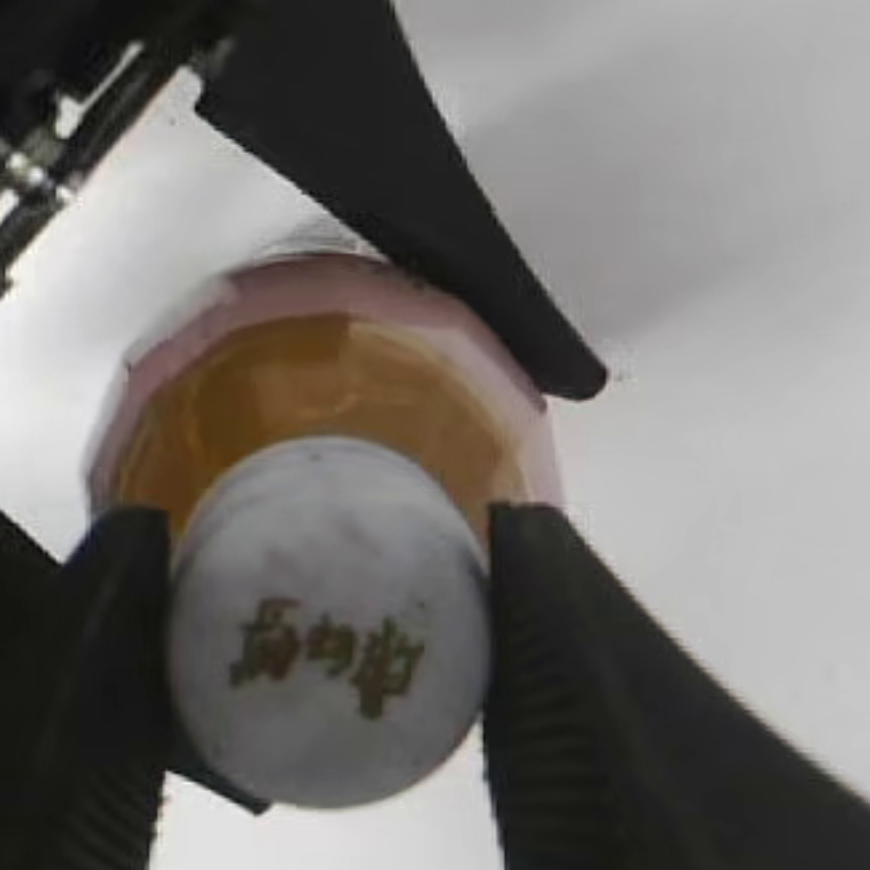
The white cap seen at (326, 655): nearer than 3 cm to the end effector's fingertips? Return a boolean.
True

